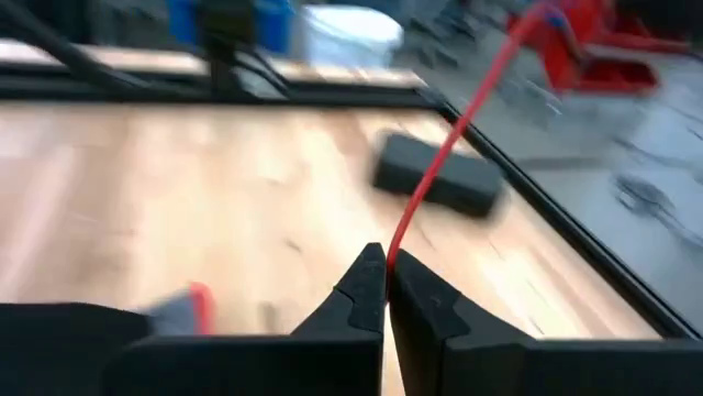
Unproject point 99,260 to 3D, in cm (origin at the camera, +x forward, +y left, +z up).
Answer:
(27.8, 20.1, -4.8)

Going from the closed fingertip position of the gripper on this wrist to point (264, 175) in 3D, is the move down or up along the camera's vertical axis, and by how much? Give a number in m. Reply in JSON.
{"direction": "up", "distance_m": 0.046}

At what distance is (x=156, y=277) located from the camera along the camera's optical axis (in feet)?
0.908

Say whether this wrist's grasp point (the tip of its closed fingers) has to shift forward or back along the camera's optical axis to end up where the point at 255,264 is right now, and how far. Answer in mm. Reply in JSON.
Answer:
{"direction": "forward", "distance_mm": 196}

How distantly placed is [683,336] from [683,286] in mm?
1734

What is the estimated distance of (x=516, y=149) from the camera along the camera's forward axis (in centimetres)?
232.2

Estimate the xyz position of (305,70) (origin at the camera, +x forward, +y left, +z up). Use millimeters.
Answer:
(635, 85, 230)

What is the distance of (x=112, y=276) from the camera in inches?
10.63

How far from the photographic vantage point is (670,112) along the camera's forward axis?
137.20 inches

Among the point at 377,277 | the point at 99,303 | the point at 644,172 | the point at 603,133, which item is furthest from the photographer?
the point at 603,133

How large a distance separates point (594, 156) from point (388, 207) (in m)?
2.691

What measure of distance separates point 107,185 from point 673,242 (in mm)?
2433

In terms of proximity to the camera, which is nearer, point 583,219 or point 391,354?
point 391,354

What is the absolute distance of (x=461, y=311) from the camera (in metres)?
0.067

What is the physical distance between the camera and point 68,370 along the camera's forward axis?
0.675 feet

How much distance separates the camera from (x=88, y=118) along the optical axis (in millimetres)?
414

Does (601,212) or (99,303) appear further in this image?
(601,212)

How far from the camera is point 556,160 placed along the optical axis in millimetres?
2315

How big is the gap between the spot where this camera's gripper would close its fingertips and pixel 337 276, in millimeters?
212

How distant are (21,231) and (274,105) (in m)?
0.326

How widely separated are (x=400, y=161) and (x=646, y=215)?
2.261m

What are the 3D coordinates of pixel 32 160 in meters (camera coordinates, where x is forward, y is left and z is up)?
(0.346, 0.316, 0.039)

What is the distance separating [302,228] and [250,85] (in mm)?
266

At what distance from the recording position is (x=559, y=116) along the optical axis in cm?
296.8

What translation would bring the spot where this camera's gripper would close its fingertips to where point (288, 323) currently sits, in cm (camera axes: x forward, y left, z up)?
(16.1, 6.0, -7.6)

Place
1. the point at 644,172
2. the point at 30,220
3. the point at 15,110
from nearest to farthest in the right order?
the point at 30,220 → the point at 15,110 → the point at 644,172

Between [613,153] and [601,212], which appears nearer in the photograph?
[601,212]
